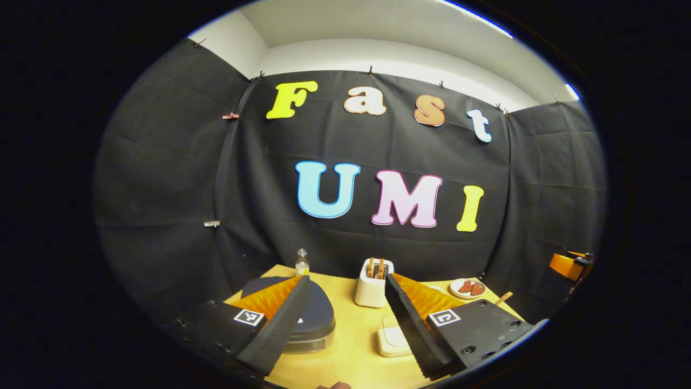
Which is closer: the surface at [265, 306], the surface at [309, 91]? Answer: the surface at [265, 306]
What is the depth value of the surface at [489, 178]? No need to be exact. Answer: 709 millimeters
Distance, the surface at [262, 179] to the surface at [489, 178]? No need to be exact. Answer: 1251 millimeters
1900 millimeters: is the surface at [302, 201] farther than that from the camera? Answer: no
